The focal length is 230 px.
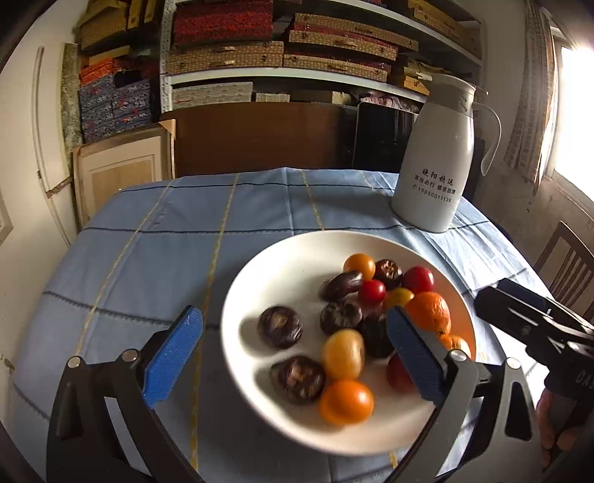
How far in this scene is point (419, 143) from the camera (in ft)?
1.094

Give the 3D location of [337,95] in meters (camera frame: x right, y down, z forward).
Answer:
(0.222, -0.760, 0.972)

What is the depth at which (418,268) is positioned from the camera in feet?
0.765

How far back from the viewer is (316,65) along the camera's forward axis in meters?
0.822

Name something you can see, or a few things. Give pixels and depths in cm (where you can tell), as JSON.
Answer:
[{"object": "pale wooden panel", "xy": [123, 174], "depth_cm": 85.4}, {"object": "window", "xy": [575, 111]}, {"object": "dark wooden chair", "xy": [568, 263]}, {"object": "dark brown wooden cabinet", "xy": [256, 134], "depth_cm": 98.2}, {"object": "light blue checked tablecloth", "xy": [156, 253], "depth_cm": 28.9}, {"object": "curtain", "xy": [531, 93]}]

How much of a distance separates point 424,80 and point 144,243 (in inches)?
54.64

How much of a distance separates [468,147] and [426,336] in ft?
1.317

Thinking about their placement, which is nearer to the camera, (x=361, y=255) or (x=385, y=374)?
(x=385, y=374)

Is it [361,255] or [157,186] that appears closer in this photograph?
[361,255]

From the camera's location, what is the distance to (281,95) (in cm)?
94.4

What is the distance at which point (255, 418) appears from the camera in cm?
14.4

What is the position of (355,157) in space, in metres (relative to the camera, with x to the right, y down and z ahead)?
(0.306, -0.435, 1.051)

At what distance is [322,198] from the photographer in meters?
0.448

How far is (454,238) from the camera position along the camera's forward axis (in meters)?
0.376

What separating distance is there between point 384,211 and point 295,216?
178 mm

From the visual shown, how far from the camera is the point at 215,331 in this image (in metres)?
0.209

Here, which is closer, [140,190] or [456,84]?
[456,84]

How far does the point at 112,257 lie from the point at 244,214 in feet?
0.770
